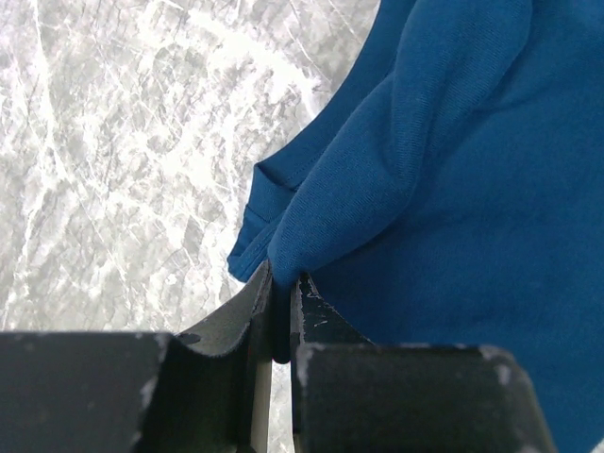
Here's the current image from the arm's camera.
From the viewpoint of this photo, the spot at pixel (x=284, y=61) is 0.22 meters away.
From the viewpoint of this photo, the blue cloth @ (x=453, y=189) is 0.17 meters away.
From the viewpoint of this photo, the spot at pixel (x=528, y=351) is 0.16 meters away.
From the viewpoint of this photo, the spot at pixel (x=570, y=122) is 0.16 meters away.
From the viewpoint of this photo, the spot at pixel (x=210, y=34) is 0.23 meters away.
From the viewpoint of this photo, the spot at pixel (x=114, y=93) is 0.25 meters away.
